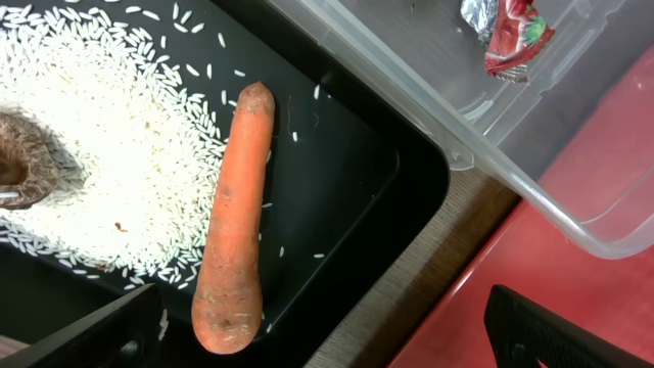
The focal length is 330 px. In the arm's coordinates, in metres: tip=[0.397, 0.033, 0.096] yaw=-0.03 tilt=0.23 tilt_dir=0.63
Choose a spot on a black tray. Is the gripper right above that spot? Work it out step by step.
Black tray: at (360, 178)
Going straight down, the gripper lands at: (294, 187)
Gap right in the picture ≈ 0.039 m
Gap up in the picture ≈ 0.004 m
Picture right, in the arm's axes = (cos(yaw), sin(yaw)) = (cos(-0.03), sin(-0.03)) = (1.000, -0.030)
Picture up, in the arm's axes = (-sin(yaw), cos(yaw)) = (0.030, 1.000)
Move = gap right · picture right + gap up · picture up = 0.039 · (1.000, -0.030) + 0.004 · (0.030, 1.000) = (0.039, 0.003) m
Goal = tip + move = (0.397, 0.033) + (0.039, 0.003) = (0.436, 0.036) m
Length of the move = √(0.039² + 0.003²) = 0.039 m
Lined up (within 0.02 m)? 0.039 ≥ 0.02, so no
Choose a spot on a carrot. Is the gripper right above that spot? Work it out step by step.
Carrot: at (226, 311)
Going straight down, the gripper lands at: (294, 187)
Gap right in the picture ≈ -0.039 m
Gap up in the picture ≈ -0.054 m
Picture right, in the arm's axes = (cos(yaw), sin(yaw)) = (cos(-0.03), sin(-0.03)) = (1.000, -0.030)
Picture up, in the arm's axes = (-sin(yaw), cos(yaw)) = (0.030, 1.000)
Move = gap right · picture right + gap up · picture up = -0.039 · (1.000, -0.030) + (-0.054) · (0.030, 1.000) = (-0.041, -0.053) m
Goal = tip + move = (0.397, 0.033) + (-0.041, -0.053) = (0.356, -0.020) m
Length of the move = √((-0.041)² + (-0.053)²) = 0.067 m
Lined up (within 0.02 m)? 0.067 ≥ 0.02, so no
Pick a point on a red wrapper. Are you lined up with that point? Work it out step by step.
Red wrapper: at (523, 32)
Going straight down, the gripper lands at: (294, 187)
Gap right in the picture ≈ 0.109 m
Gap up in the picture ≈ 0.083 m
Picture right, in the arm's axes = (cos(yaw), sin(yaw)) = (cos(-0.03), sin(-0.03)) = (1.000, -0.030)
Picture up, in the arm's axes = (-sin(yaw), cos(yaw)) = (0.030, 1.000)
Move = gap right · picture right + gap up · picture up = 0.109 · (1.000, -0.030) + 0.083 · (0.030, 1.000) = (0.111, 0.080) m
Goal = tip + move = (0.397, 0.033) + (0.111, 0.080) = (0.508, 0.113) m
Length of the move = √(0.111² + 0.080²) = 0.137 m
Lined up (within 0.02 m)? 0.137 ≥ 0.02, so no
